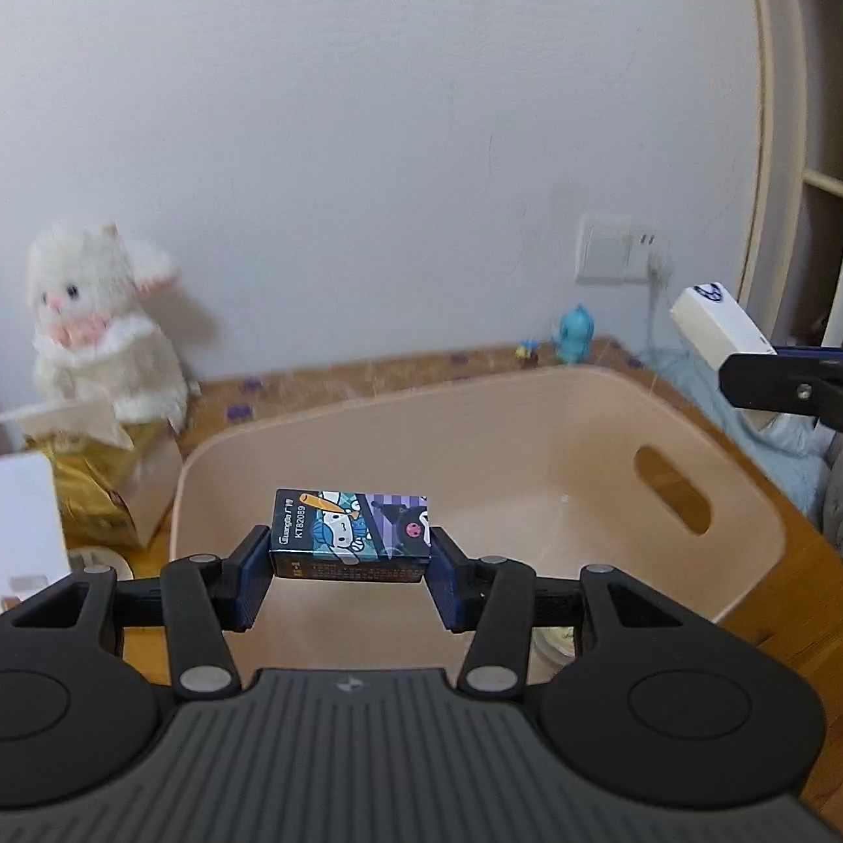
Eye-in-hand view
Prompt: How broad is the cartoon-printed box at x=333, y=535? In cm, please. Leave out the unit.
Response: 2.7

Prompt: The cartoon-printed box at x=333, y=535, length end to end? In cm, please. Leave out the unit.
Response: 4.6

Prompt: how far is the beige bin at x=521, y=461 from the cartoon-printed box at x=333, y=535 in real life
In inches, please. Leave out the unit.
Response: 9.6

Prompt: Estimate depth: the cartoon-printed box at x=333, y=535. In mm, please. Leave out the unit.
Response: 140

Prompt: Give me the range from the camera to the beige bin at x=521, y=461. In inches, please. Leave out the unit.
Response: 13.6

